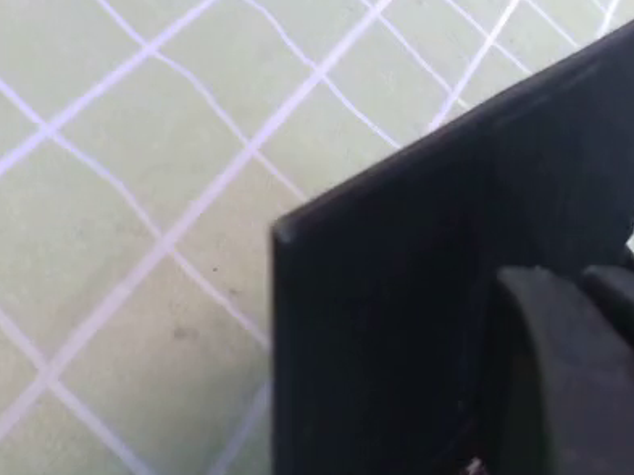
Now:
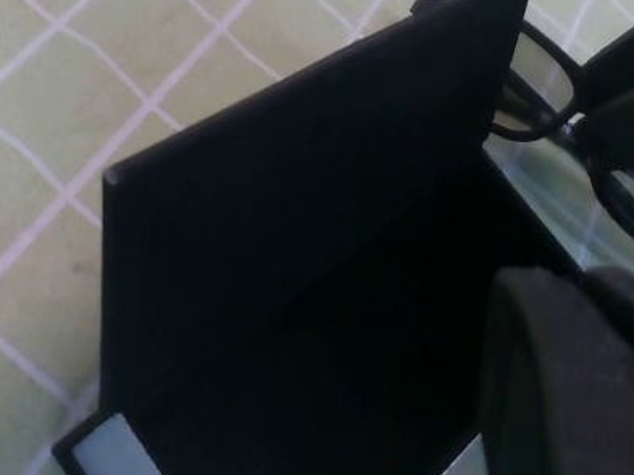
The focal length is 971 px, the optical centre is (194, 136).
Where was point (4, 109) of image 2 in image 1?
[93, 135]
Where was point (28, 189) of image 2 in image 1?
[122, 233]
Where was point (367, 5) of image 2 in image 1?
[463, 68]
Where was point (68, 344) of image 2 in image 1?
[173, 429]
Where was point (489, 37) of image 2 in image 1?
moved
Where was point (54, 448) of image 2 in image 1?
out of view
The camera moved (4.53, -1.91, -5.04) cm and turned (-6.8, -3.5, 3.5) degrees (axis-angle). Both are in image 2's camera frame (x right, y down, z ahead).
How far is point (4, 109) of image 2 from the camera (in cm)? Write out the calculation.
Same point in image 1: (93, 135)
Lens distortion: small
Without the rotation = (93, 135) rotated by (6.8, 3.5, -3.5) degrees = (149, 24)
Shift in x = 149 - 4 = 145 px
Pixels from centre = 149 - 194 = -45 px
Depth = (focal length * move right - pixels from centre * move ahead) / shift = (971 * 4.53 - (-45) * (-5.04)) / 145 = (4398.63 - 226.8) / 145 = 4171.83 / 145 = 28.8 cm
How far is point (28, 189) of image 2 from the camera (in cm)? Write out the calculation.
Same point in image 1: (122, 233)
Lens distortion: small
Without the rotation = (122, 233) rotated by (6.8, 3.5, -3.5) degrees = (184, 120)
Shift in x = 184 - 28 = 156 px
Pixels from centre = 184 - 194 = -10 px
Depth = (focal length * move right - pixels from centre * move ahead) / shift = (971 * 4.53 - (-10) * (-5.04)) / 156 = (4398.63 - 50.4) / 156 = 4348.23 / 156 = 27.9 cm
